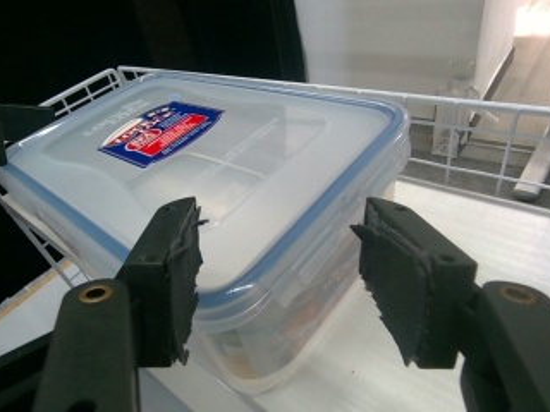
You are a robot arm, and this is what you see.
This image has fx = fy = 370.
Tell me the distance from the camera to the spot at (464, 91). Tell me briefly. Close to 1.49 m.
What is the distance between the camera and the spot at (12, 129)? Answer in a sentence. The depth is 0.23 m.
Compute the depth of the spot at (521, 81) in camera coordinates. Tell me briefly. 1.80 m.
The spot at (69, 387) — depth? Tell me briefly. Somewhere near 0.05 m.
